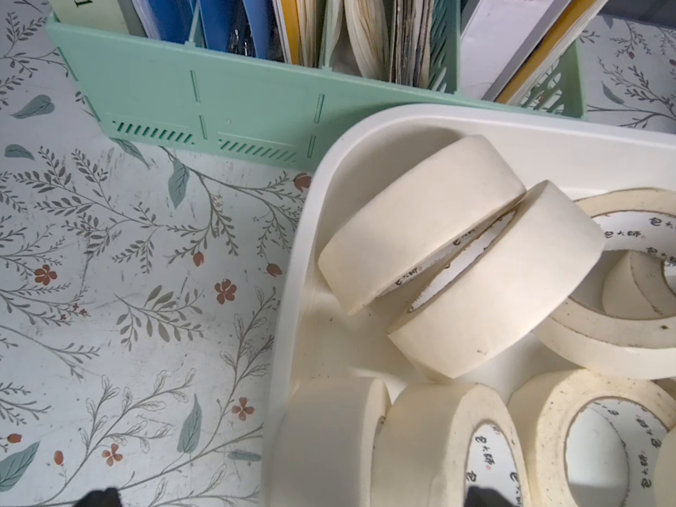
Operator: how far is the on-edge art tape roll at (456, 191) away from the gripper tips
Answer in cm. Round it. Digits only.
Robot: 14
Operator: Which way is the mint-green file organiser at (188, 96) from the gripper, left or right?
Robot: left
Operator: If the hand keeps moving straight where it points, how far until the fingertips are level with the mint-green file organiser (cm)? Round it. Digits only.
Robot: 21
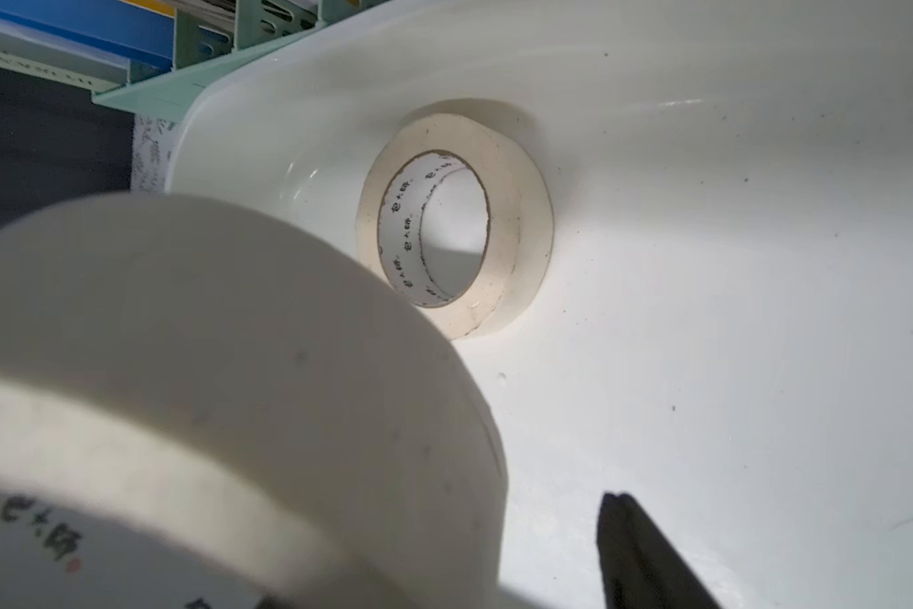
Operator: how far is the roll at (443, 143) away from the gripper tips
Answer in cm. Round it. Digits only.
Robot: 20
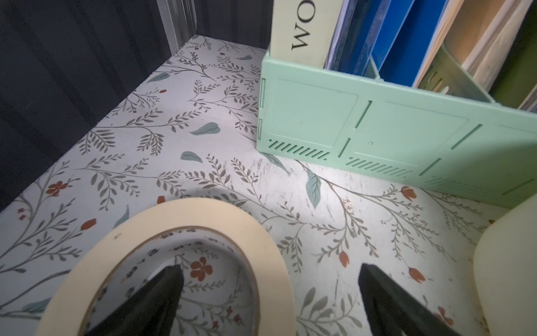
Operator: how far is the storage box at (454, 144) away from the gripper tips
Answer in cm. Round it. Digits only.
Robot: 17
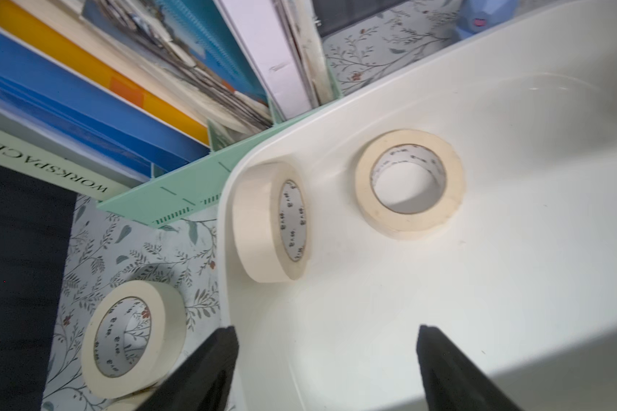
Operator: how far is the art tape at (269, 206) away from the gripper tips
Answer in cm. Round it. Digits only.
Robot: 13
